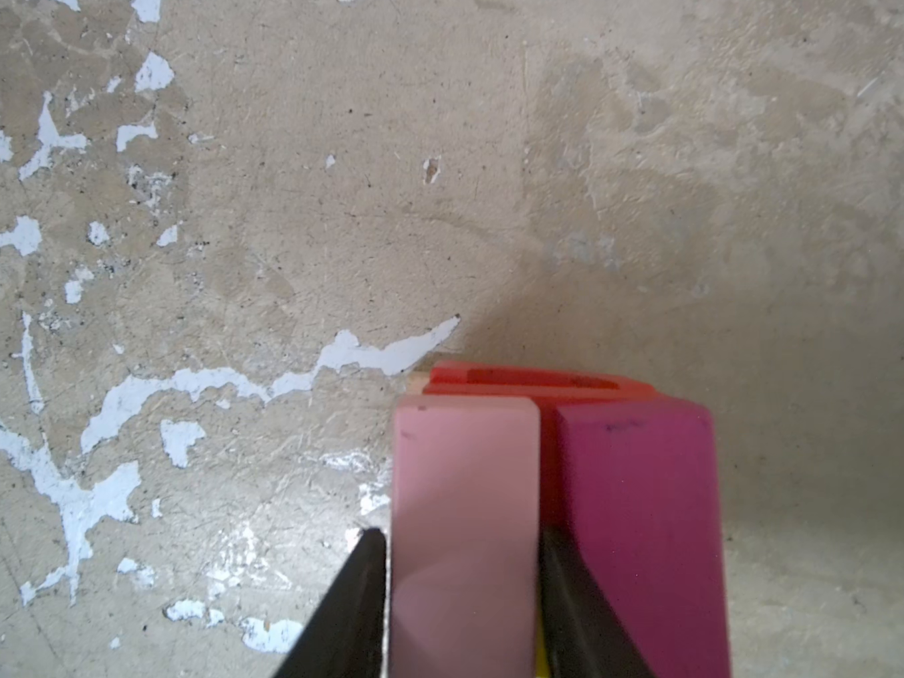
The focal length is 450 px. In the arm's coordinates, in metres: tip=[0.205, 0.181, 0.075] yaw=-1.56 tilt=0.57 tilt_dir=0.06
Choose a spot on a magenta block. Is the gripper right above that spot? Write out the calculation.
Magenta block: at (639, 491)
Going straight down, the gripper lands at: (454, 557)
Error right in the image ≈ 0.036 m
Error up in the image ≈ 0.015 m
Image right, in the arm's axes = (cos(yaw), sin(yaw)) = (cos(-1.56), sin(-1.56)) = (0.011, -1.000)
Image up, in the arm's axes = (-sin(yaw), cos(yaw)) = (1.000, 0.011)
Move = error right × image right + error up × image up = 0.036 × (0.011, -1.000) + 0.015 × (1.000, 0.011) = (0.015, -0.036) m
Goal = tip + move = (0.205, 0.181) + (0.015, -0.036) = (0.220, 0.145) m
Length of the move = √(0.015² + (-0.036)²) = 0.039 m
Lined up (within 0.02 m)? 0.039 ≥ 0.02, so no
